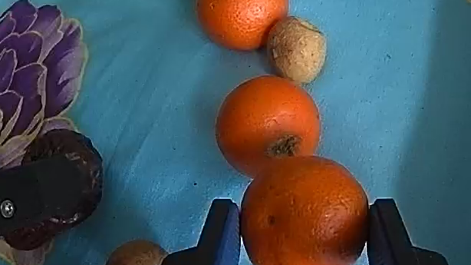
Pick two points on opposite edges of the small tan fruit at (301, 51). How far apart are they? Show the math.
True size ≈ 2.4 cm
Edge pixels: (268, 35), (323, 63)
Apparent size = √((323 - 268)² + (63 - 35)²) = 62 px
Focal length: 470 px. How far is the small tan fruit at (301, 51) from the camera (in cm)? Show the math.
Depth = focal length · true size / apparent size = 470 · 2.4 / 62 = 18.2 cm
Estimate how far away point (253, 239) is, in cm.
11.8
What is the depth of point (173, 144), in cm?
18.0
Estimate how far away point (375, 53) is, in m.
0.189
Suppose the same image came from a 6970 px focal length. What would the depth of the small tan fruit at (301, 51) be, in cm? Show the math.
Depth = focal length · true size / apparent size = 6970 · 2.4 / 62 = 269.8 cm
